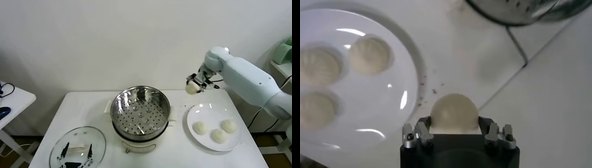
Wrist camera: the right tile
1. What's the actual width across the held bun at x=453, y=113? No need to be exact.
roughly 7 centimeters
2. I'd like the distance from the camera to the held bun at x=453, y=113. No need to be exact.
roughly 23 centimeters
